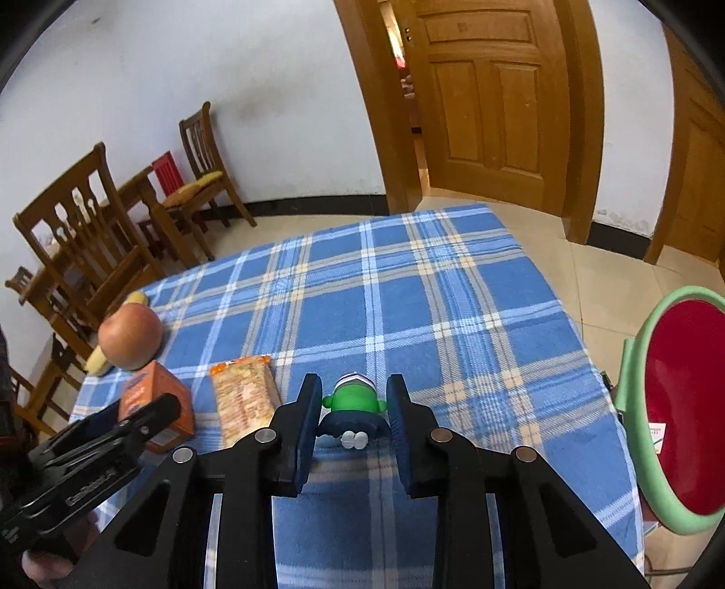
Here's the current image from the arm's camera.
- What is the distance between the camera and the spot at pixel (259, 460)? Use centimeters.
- Maybe 6.5 centimetres.
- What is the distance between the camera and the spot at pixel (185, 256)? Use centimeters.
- 118.1 centimetres from the camera.
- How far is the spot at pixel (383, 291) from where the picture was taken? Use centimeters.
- I'd say 22.7 centimetres.
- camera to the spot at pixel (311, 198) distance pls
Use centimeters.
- Somewhere near 152.0 centimetres.
